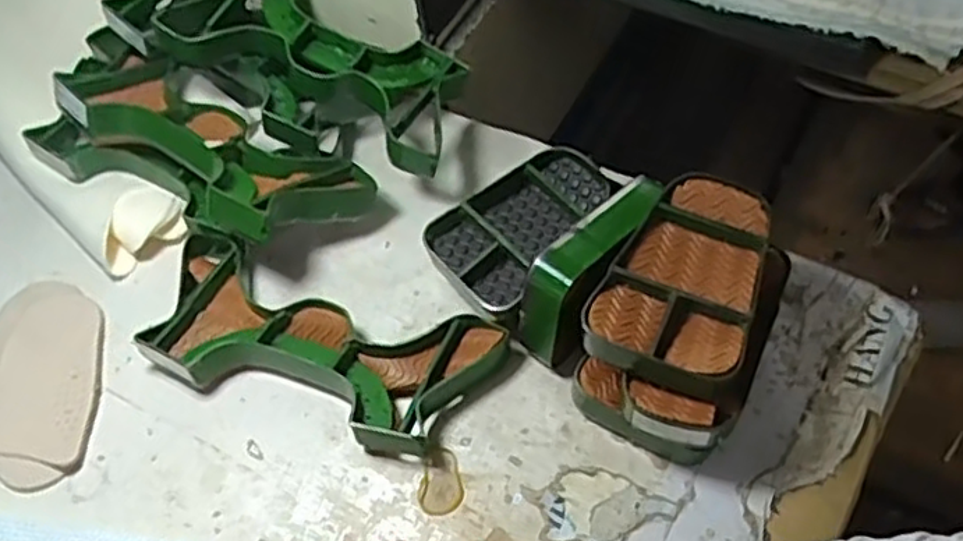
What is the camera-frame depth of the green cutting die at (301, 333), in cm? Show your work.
Edges: (182, 258), (510, 362)
Real size across the line of sight ≈ 25.7 cm
Size in pixels = √((510 - 182)² + (362 - 258)²) = 344 px
Focal length ≈ 830 px
Depth = focal length × real size / size in pixels = 830 × 25.7 / 344 = 62.0 cm
